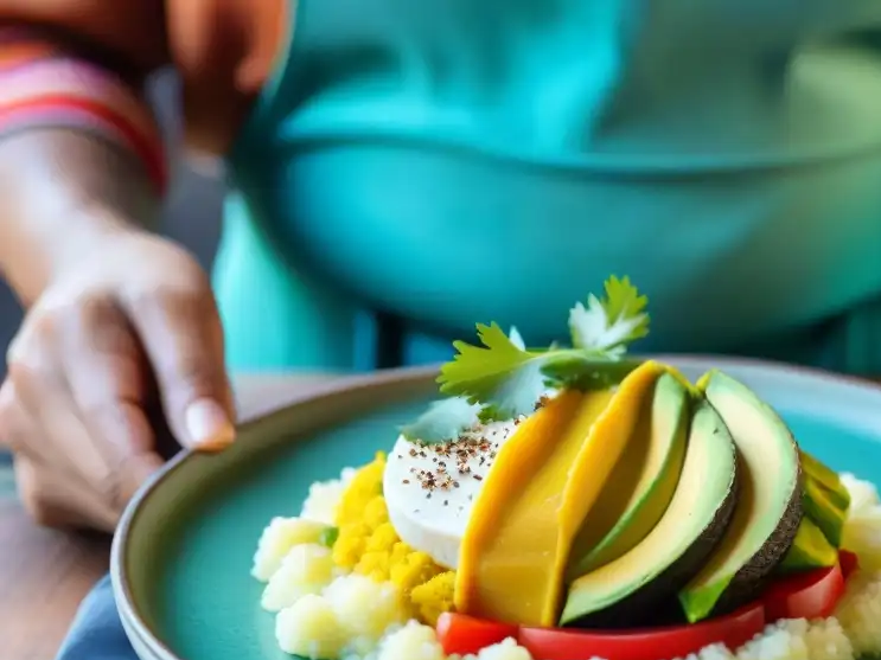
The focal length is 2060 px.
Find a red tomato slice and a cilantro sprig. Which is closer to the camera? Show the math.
Red tomato slice: at (643, 642), depth ~ 53.6 cm
Cilantro sprig: at (535, 370), depth ~ 59.7 cm
Compare the depths: 53.6 < 59.7
Answer: red tomato slice
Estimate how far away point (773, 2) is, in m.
0.791
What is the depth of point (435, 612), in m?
0.563
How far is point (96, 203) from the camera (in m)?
0.770
